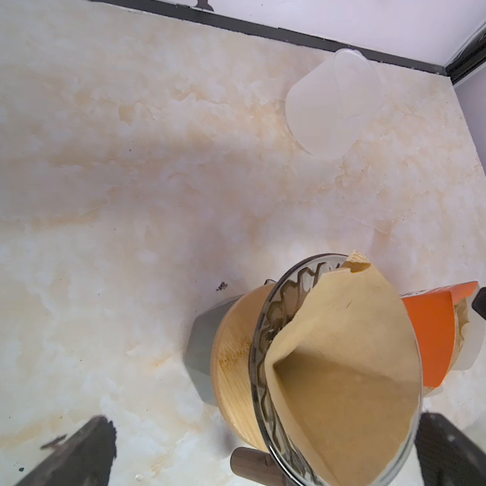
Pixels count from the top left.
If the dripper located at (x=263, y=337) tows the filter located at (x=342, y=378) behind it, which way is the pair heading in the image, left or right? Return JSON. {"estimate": "left"}
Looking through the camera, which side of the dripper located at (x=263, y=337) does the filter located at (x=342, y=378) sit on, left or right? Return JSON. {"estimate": "right"}
